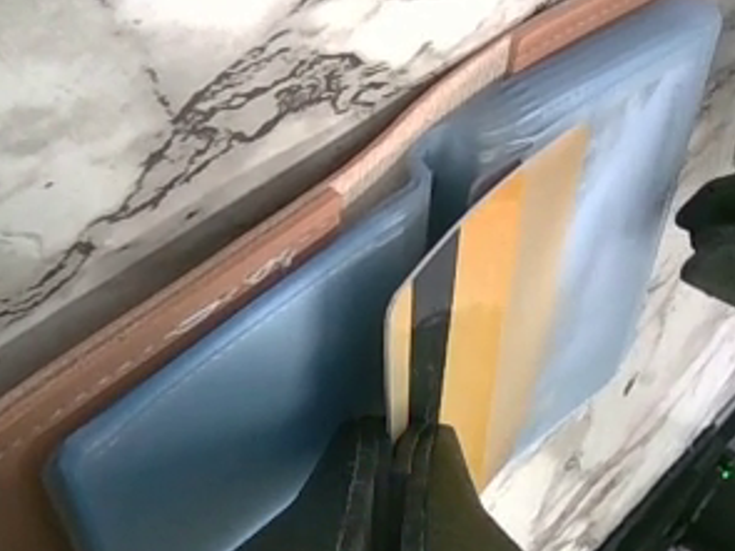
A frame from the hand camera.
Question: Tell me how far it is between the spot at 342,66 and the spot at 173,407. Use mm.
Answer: 46

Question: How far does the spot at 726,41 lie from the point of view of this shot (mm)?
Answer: 226

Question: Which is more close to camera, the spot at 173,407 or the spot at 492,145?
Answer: spot at 173,407

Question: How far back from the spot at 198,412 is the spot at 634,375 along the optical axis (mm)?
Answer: 211

